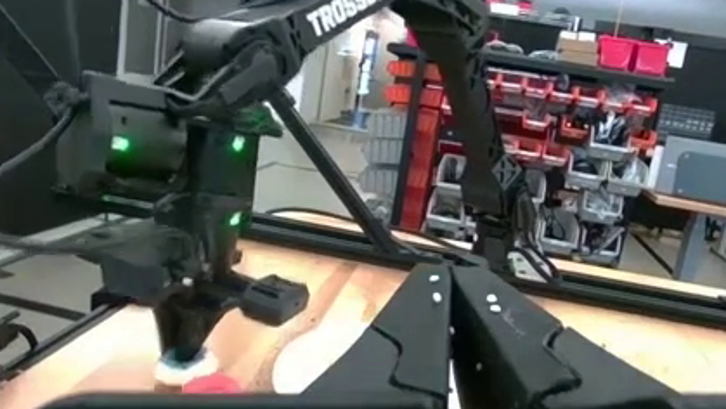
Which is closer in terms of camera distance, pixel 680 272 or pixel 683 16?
pixel 680 272

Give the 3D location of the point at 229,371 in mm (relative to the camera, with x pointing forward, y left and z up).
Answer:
(475, 110, -138)

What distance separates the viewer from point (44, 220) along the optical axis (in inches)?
115.78

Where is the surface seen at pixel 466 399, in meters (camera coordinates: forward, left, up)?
(0.089, -0.016, -0.031)

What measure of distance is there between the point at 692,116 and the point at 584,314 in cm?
345.9

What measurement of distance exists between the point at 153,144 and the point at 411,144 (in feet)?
6.86

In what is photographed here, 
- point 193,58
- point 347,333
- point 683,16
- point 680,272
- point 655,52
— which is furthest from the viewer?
point 683,16

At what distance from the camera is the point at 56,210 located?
300.8cm

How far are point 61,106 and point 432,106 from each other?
2083 mm

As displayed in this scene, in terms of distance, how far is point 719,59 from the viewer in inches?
140.83

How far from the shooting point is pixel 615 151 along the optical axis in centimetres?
207.5

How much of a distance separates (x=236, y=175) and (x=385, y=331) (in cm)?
36.4

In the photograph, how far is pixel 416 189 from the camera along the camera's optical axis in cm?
243.8

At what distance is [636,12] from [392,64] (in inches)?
109.89

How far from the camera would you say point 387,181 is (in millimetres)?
2731

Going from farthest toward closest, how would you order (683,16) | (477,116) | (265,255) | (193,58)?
(683,16)
(265,255)
(477,116)
(193,58)

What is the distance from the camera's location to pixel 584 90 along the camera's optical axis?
209.2cm

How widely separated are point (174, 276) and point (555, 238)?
81.44 inches

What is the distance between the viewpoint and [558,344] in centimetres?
6.9

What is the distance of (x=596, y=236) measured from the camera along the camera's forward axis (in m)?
2.17

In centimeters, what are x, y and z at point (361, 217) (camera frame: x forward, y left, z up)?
(76.3, 0.1, -1.7)

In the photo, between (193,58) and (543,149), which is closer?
(193,58)

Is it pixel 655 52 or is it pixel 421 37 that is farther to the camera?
pixel 655 52
